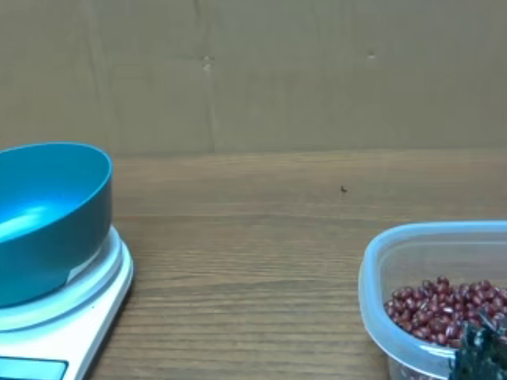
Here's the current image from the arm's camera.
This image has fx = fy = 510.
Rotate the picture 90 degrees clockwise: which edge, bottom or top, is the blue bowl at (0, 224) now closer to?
top
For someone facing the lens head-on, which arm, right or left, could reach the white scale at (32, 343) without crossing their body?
right
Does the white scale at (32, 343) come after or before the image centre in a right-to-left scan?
after
